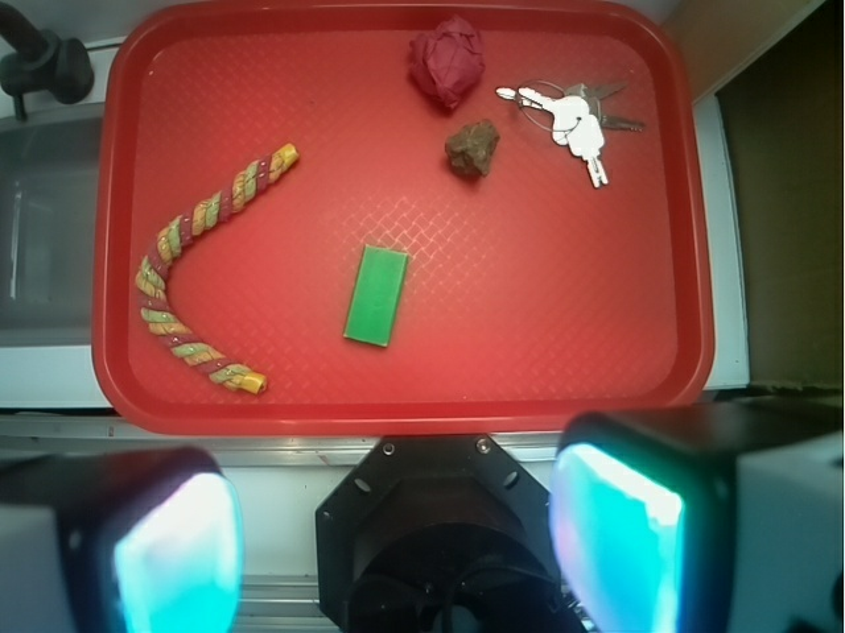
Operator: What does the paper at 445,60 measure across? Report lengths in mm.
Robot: To grasp the paper at 445,60, the gripper must open about 52 millimetres.
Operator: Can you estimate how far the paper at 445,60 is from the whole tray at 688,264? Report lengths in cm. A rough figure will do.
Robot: The whole tray at 688,264 and the paper at 445,60 sit about 21 centimetres from each other.
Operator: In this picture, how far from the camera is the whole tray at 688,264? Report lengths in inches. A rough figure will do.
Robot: The range from the camera to the whole tray at 688,264 is 11 inches.
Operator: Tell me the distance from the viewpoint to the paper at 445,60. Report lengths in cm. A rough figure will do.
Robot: Looking through the camera, the paper at 445,60 is about 27 centimetres away.
